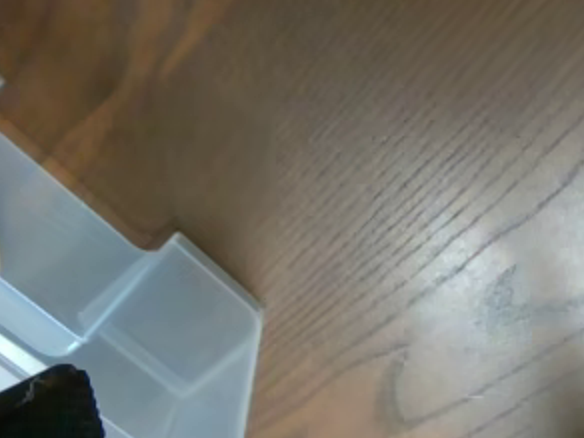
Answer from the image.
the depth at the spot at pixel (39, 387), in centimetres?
Roughly 9.1 cm.
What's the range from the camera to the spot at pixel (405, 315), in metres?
Its depth is about 0.336 m.
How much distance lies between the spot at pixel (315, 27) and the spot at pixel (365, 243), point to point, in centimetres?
Estimated: 10.7 cm.
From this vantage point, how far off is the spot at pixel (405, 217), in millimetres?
It's 308 mm away.
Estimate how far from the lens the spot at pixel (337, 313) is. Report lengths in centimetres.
I'd say 34.2 cm.
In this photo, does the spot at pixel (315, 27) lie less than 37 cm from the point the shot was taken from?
Yep
